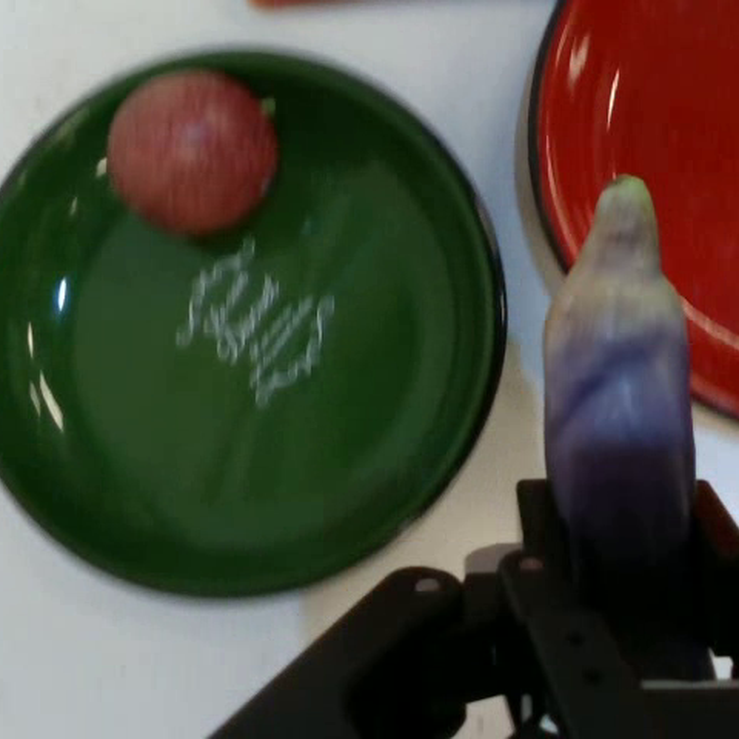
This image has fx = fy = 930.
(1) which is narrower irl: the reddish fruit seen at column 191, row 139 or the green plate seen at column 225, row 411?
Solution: the reddish fruit
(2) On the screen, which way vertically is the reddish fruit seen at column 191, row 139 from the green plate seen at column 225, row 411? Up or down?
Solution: up
